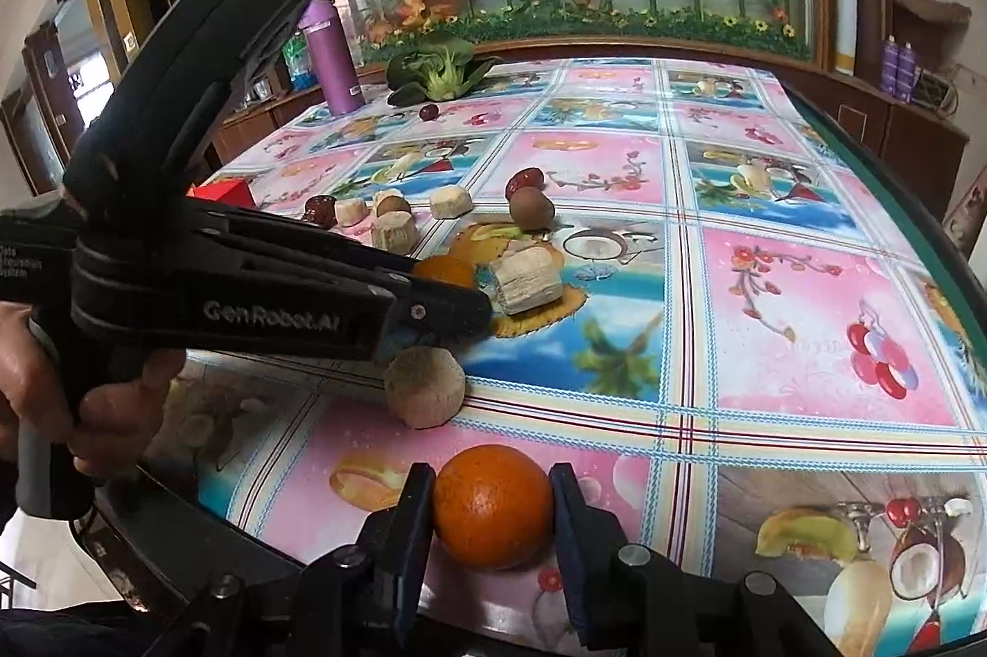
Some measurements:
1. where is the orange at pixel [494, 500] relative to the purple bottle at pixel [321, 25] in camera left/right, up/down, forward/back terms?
10.5 inches right, 22.1 inches down, 14.6 inches back
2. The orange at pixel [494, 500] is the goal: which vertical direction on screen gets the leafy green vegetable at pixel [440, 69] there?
down
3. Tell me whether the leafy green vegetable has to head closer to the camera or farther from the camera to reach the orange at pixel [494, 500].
closer
